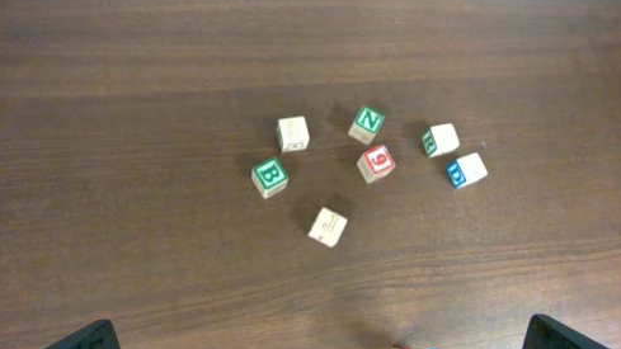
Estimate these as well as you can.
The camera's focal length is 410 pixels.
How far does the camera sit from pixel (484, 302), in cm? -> 46.9 cm
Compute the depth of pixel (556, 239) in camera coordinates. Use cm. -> 51.3 cm
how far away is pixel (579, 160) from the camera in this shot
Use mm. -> 560 mm
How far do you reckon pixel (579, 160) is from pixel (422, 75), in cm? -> 25.1 cm
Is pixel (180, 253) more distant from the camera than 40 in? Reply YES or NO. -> NO
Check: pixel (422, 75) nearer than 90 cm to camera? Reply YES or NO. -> YES
